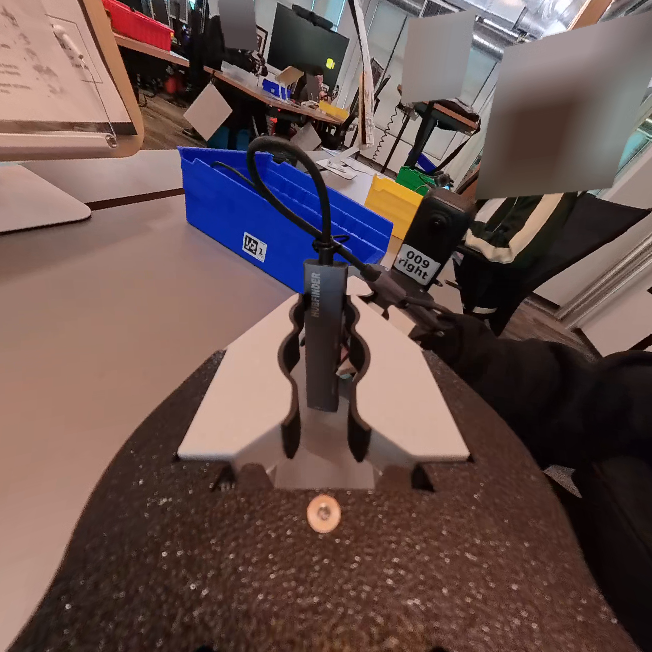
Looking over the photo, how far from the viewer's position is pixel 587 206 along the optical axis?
0.970 metres

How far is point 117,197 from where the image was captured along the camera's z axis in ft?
1.352

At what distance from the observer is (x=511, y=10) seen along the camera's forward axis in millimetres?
3948

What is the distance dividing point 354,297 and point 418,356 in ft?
0.152

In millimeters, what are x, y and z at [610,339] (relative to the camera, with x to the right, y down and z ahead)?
(2952, 136, 2843)

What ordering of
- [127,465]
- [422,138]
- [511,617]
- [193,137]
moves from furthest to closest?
[193,137], [422,138], [127,465], [511,617]

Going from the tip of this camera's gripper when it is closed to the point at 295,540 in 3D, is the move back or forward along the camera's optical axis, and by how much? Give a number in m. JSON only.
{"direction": "back", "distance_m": 0.106}

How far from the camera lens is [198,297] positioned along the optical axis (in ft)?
1.059

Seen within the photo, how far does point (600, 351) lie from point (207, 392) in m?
4.045

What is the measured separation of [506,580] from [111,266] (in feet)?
1.291

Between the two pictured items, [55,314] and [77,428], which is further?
[55,314]

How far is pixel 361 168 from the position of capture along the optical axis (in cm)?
152.5

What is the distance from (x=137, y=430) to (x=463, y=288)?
1.244 meters

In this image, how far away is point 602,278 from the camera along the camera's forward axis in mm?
3092

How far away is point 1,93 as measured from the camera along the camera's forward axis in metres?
0.224

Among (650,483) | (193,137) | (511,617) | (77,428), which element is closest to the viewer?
(511,617)

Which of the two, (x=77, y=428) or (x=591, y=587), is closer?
(x=591, y=587)

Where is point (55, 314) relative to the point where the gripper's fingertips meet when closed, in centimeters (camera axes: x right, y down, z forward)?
(-23.9, 0.5, 8.9)

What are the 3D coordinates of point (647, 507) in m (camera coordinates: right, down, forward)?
(0.291, 0.164, 0.248)

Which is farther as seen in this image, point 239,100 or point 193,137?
point 193,137

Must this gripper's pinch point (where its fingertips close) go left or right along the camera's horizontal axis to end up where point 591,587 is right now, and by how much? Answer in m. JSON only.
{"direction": "right", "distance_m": 0.043}

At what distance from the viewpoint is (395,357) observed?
0.093 meters

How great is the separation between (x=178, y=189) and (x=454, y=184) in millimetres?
5486

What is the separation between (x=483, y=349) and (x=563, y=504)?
19.2cm

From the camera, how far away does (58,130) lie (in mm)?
259

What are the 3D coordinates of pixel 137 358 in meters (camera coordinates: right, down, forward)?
(-0.166, 0.029, 0.240)

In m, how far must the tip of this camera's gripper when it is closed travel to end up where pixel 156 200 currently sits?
0.452
